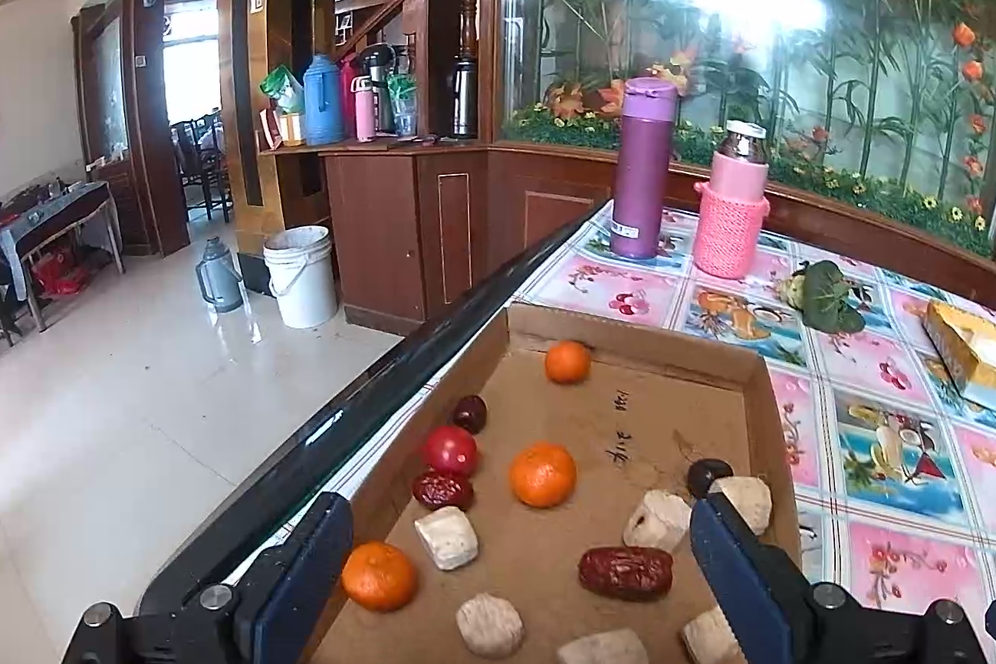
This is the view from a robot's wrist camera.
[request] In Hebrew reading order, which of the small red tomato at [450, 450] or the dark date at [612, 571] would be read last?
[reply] the small red tomato
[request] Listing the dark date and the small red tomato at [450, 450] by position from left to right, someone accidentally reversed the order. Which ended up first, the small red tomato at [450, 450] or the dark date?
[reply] the dark date
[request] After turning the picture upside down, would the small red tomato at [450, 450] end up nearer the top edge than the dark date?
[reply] no
